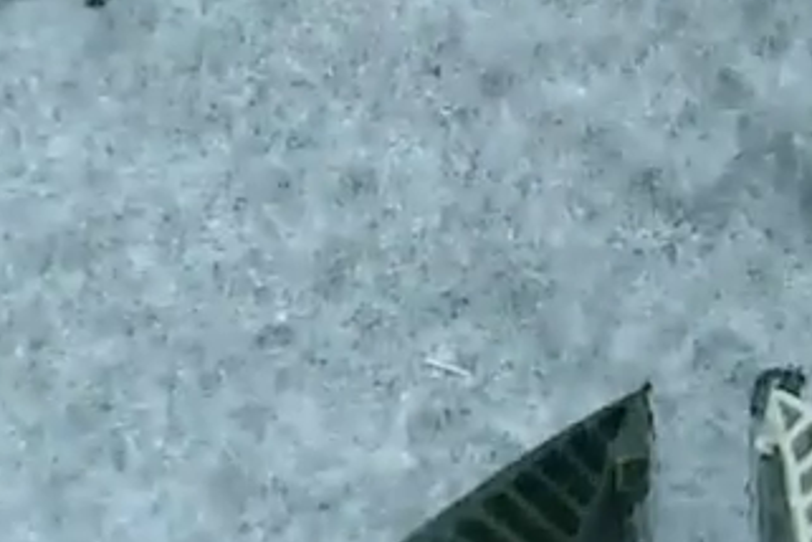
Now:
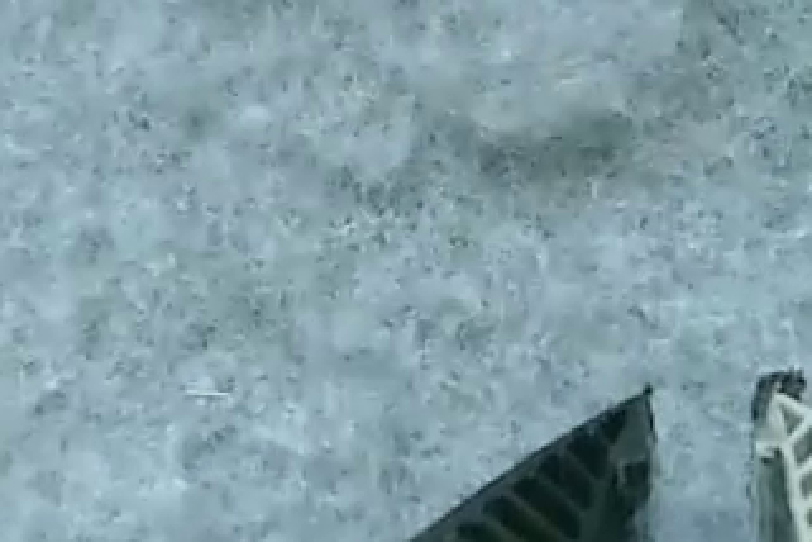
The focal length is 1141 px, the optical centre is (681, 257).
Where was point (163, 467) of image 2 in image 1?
[389, 435]
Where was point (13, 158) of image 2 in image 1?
[289, 74]
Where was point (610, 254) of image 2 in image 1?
out of view
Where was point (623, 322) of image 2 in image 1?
out of view
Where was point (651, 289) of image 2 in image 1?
out of view
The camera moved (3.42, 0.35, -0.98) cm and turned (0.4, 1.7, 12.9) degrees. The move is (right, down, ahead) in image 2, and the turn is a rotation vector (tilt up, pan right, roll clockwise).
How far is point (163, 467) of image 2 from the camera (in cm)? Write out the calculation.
Match in image 1: (389, 435)
Lens distortion: small
With the camera's turn undone = (389, 435) rotated by (-0.4, -1.7, -12.9) degrees = (401, 510)
Parallax in x = 401 - 163 = 238 px
Pixels from centre = 401 - 681 = -280 px
Depth = (focal length · move right - pixels from centre · move ahead) / parallax = (1141 · 3.42 - (-280) · (-0.98)) / 238 = (3902.22 - 274.4) / 238 = 3627.82 / 238 = 15.2 cm
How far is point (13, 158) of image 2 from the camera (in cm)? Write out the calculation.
Match in image 1: (289, 74)
Lens distortion: small
With the camera's turn undone = (289, 74) rotated by (-0.4, -1.7, -12.9) degrees = (221, 177)
Parallax in x = 221 - 13 = 208 px
Pixels from centre = 221 - 681 = -460 px
Depth = (focal length · move right - pixels from centre · move ahead) / parallax = (1141 · 3.42 - (-460) · (-0.98)) / 208 = (3902.22 - 450.8) / 208 = 3451.42 / 208 = 16.6 cm
